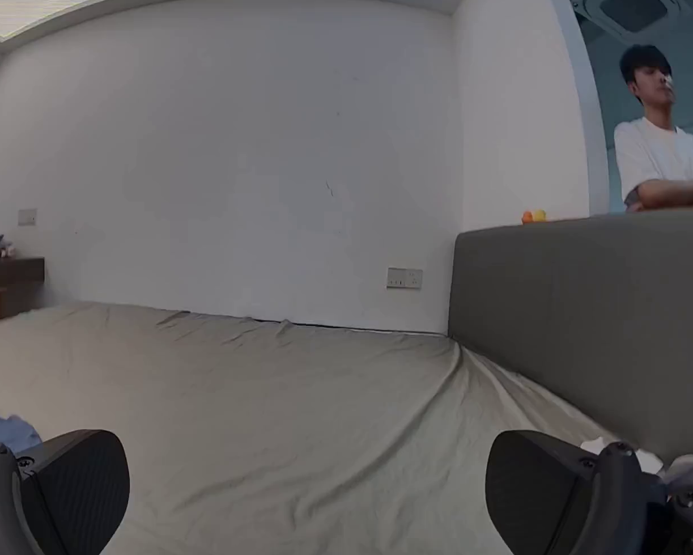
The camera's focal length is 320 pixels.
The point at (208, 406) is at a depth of 0.59 m.
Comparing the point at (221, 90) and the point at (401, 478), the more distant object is the point at (221, 90).
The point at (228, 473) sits 0.39 m from the camera.
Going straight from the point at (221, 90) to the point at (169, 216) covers 0.67 m.
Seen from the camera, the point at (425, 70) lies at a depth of 1.42 m.
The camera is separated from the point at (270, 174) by 1.38 m.
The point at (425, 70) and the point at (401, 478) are 1.72 m apart.
